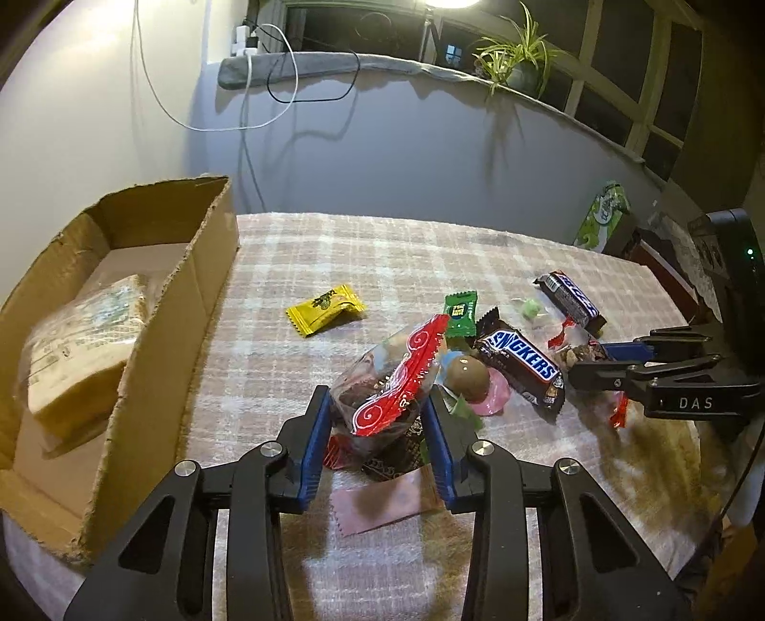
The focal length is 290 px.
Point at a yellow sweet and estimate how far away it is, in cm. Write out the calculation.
Location: (328, 308)
Endpoints: (293, 326), (358, 297)
Span in the image = sqrt((358 - 293)^2 + (326 - 297)^2) = 71 px
Physical span: about 4.7 cm
Distance from the camera = focal length * physical span / span in the image = 290 * 4.7 / 71 = 19.2 cm
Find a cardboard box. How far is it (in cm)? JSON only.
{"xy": [158, 325], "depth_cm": 9.8}
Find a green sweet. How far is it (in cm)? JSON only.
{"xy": [460, 311], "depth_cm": 19.4}
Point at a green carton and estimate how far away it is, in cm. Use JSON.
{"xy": [605, 215], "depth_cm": 68.0}
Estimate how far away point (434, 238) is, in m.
0.276
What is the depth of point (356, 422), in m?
0.078
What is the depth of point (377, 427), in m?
0.077
